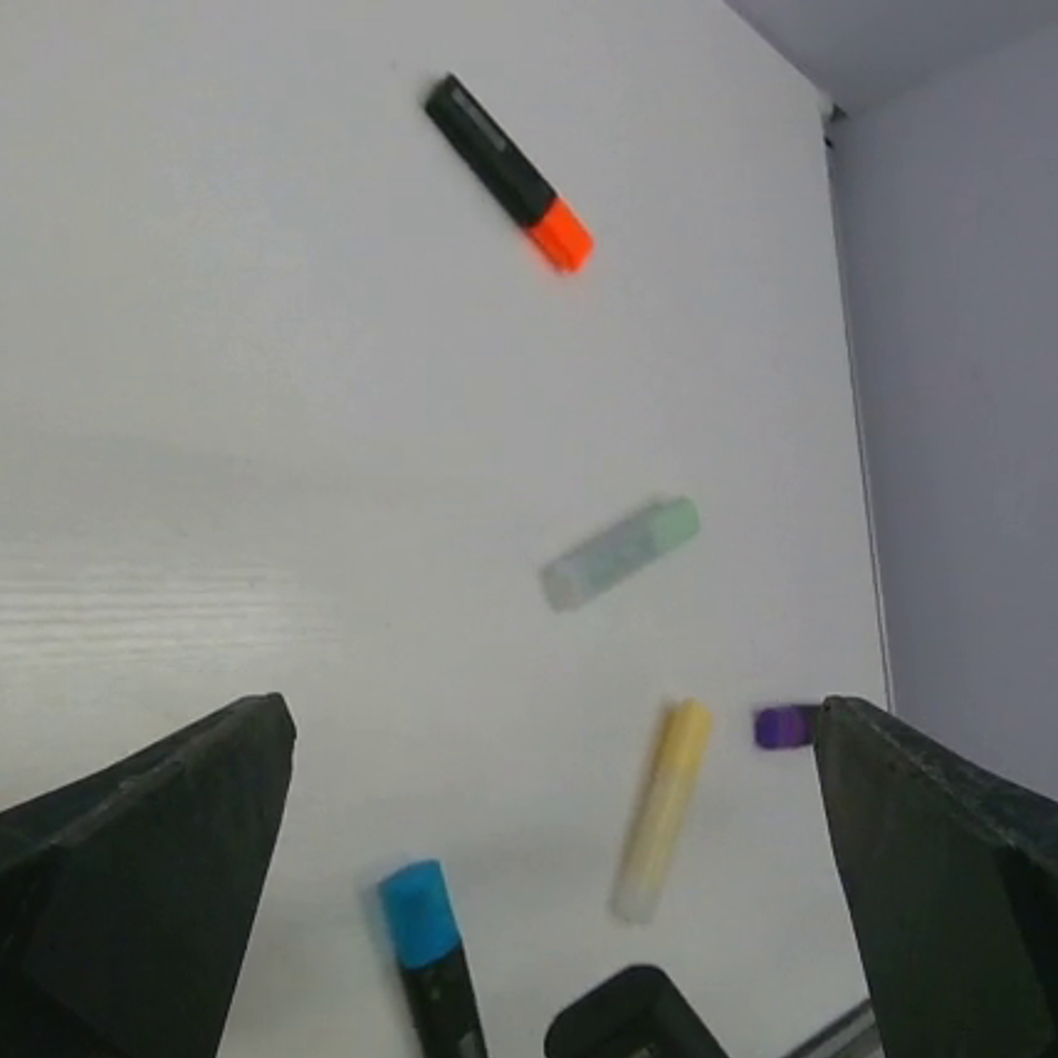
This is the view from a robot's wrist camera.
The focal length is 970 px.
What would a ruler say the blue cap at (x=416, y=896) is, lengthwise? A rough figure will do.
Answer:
Approximately 0.04 m.
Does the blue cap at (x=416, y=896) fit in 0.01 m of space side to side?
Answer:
No.
